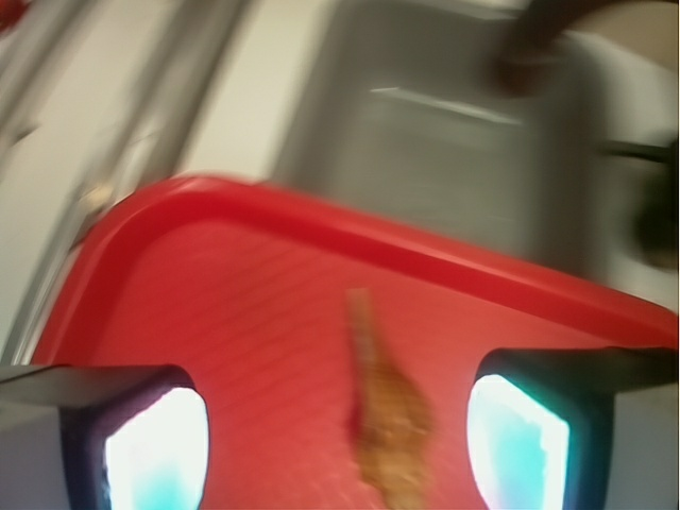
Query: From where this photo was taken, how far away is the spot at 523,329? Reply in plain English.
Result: Maybe 18.8 centimeters.
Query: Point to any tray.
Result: 214,276
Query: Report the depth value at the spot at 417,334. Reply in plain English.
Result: I'd say 18.4 centimeters.
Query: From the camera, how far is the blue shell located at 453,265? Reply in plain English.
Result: I can't tell, because I don't see any blue shell.
